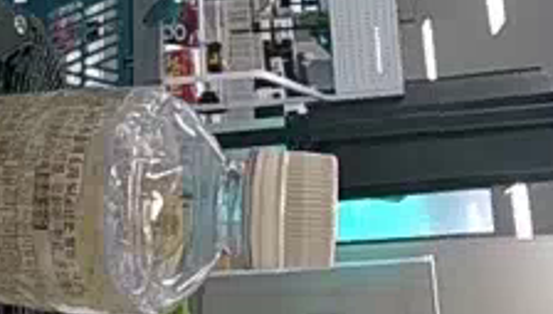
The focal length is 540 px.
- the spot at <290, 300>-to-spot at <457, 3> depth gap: 3.05 m
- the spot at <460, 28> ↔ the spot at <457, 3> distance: 0.26 m
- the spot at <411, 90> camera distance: 1.58 m
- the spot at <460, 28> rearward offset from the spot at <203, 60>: 3.66 m
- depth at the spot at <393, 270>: 2.11 m
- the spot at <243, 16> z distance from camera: 6.24 m
